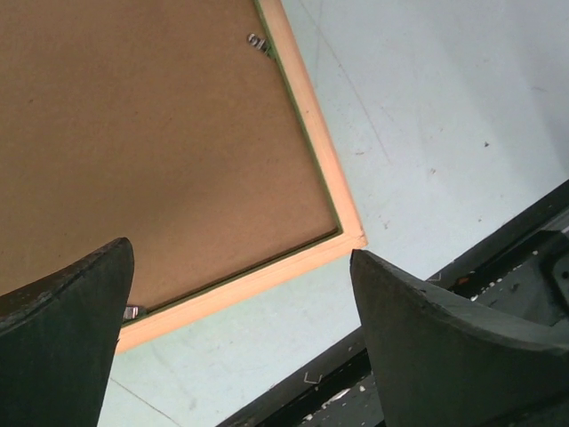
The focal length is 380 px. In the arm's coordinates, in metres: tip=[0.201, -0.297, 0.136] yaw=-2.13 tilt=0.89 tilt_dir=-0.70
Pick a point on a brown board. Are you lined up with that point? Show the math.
Brown board: pixel (80, 124)
Where the gripper would land, going straight down: (213, 238)
Offset right in the picture ≈ -0.088 m
Offset up in the picture ≈ 0.077 m
Picture right, in the arm's axes = (cos(yaw), sin(yaw)) = (cos(-2.13), sin(-2.13)) = (-0.531, -0.848)
Picture up, in the arm's axes = (-sin(yaw), cos(yaw)) = (0.848, -0.531)
Move = offset right × picture right + offset up × picture up = -0.088 × (-0.531, -0.848) + 0.077 × (0.848, -0.531) = (0.112, 0.034) m
Goal = tip + move = (0.201, -0.297) + (0.112, 0.034) = (0.313, -0.263) m
Length of the move = √(0.112² + 0.034²) = 0.117 m
Lined up (within 0.02 m)? 0.117 ≥ 0.02, so no
